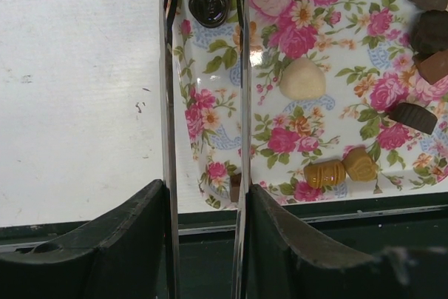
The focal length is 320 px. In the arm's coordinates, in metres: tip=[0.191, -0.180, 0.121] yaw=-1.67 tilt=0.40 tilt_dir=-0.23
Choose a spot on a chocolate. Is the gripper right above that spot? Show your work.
Chocolate: at (438, 65)
Going straight down, the gripper lands at: (205, 107)
Error right in the image ≈ 0.161 m
Error up in the image ≈ 0.035 m
Image right, in the arm's axes = (cos(yaw), sin(yaw)) = (cos(-1.67), sin(-1.67)) = (-0.099, -0.995)
Image up, in the arm's axes = (-sin(yaw), cos(yaw)) = (0.995, -0.099)
Move = error right × image right + error up × image up = 0.161 × (-0.099, -0.995) + 0.035 × (0.995, -0.099) = (0.019, -0.164) m
Target = tip + move = (0.191, -0.180) + (0.019, -0.164) = (0.210, -0.344) m
Length of the move = √(0.019² + (-0.164)²) = 0.165 m
Lined up (within 0.02 m)? 0.165 ≥ 0.02, so no
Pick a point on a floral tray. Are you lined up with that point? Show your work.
Floral tray: at (331, 17)
Going straight down, the gripper lands at: (205, 107)
Error right in the image ≈ 0.087 m
Error up in the image ≈ 0.065 m
Image right, in the arm's axes = (cos(yaw), sin(yaw)) = (cos(-1.67), sin(-1.67)) = (-0.099, -0.995)
Image up, in the arm's axes = (-sin(yaw), cos(yaw)) = (0.995, -0.099)
Move = error right × image right + error up × image up = 0.087 × (-0.099, -0.995) + 0.065 × (0.995, -0.099) = (0.056, -0.093) m
Target = tip + move = (0.191, -0.180) + (0.056, -0.093) = (0.247, -0.273) m
Length of the move = √(0.056² + (-0.093)²) = 0.109 m
Lined up (within 0.02 m)? 0.109 ≥ 0.02, so no
